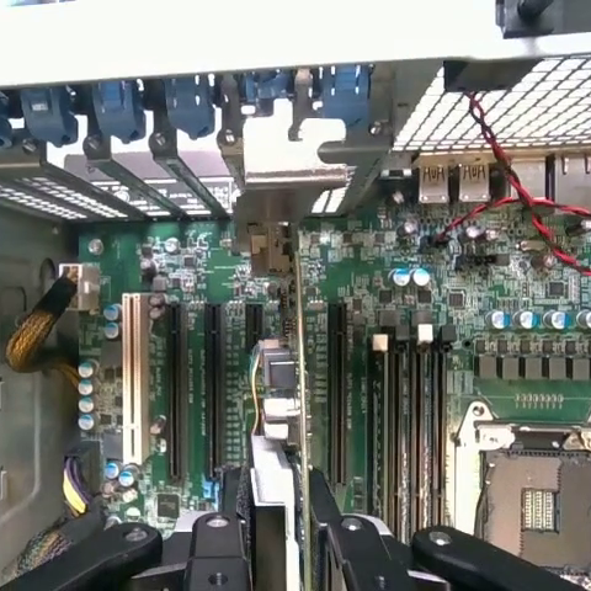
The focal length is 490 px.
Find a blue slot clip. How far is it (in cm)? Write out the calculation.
Position in the image: (118, 108)
Edges: (96, 115), (143, 108)
Size in the image = √((143 − 96)² + (115 − 108)²) = 48 px
Actual size ≈ 1.3 cm
Distance = focal length × actual size ÷ size in the image = 490 × 1.3 ÷ 48 = 13.3 cm
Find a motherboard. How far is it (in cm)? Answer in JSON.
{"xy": [395, 309], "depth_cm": 24.0}
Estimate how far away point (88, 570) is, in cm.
8.7
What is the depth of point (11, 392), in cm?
21.4
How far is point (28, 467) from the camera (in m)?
0.226
